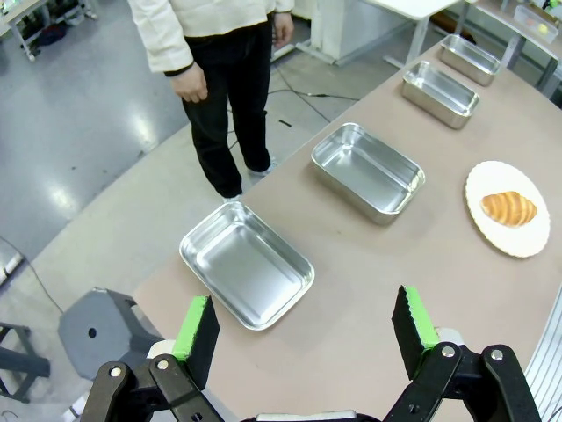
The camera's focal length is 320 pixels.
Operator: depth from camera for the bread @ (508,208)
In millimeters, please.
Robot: It's roughly 499 millimeters from the lens.
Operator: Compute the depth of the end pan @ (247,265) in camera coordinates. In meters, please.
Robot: Its depth is about 0.498 meters.
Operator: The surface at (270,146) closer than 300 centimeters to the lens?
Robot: Yes
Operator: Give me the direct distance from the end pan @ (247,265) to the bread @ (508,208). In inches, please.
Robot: I'd say 19.5 inches.
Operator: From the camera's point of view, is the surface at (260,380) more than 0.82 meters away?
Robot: No
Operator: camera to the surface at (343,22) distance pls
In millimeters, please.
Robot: Around 1830 millimeters.
